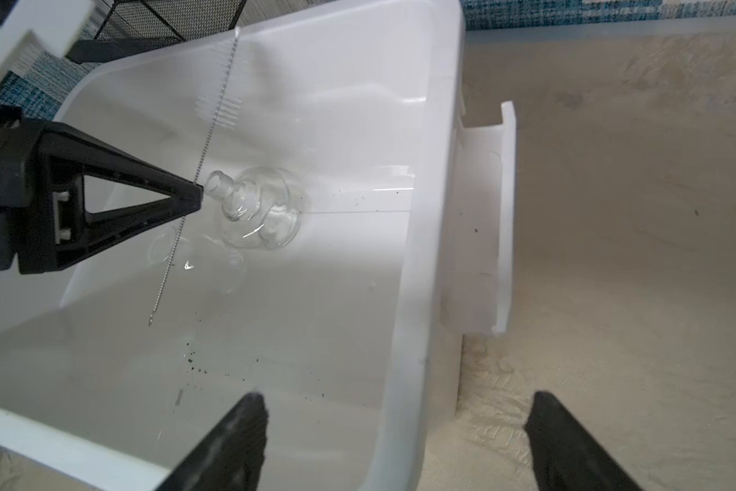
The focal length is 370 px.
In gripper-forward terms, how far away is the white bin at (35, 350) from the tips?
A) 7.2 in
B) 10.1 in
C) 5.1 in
C)
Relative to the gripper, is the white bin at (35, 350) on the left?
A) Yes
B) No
A)
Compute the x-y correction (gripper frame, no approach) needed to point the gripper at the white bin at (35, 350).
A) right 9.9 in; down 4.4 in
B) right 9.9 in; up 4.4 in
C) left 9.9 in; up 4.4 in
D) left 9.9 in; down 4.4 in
D)
